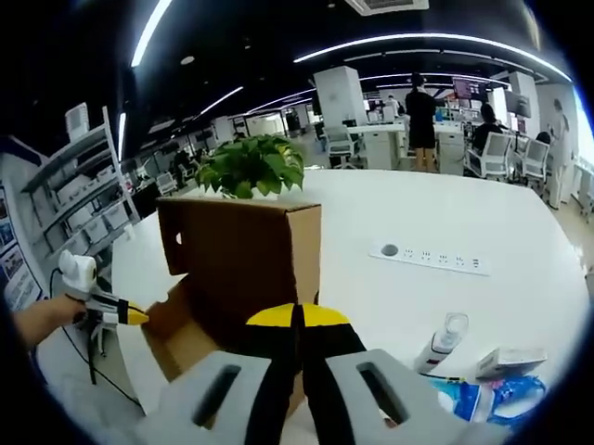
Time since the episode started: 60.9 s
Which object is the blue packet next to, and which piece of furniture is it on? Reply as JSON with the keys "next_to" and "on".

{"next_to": "small white box", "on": "white table"}

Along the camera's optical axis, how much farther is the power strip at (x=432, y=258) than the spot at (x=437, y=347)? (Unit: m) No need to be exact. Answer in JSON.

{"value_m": 0.21}

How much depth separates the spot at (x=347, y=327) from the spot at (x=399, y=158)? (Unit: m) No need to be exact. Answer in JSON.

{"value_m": 2.89}

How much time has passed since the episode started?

60.9 s have passed since the episode started.

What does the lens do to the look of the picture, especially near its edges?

Fisheye distortion with dark, rounded corners.

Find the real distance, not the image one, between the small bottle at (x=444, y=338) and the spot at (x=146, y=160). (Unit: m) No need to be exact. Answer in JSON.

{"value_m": 6.88}

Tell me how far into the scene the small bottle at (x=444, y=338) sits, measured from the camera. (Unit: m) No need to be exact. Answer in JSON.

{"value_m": 0.12}

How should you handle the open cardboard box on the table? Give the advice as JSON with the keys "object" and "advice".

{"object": "cardboard box", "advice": "Grip it gently by a side wall or the lid edge so the cardboard does not crush, and keep clear of the other gripper beside it."}

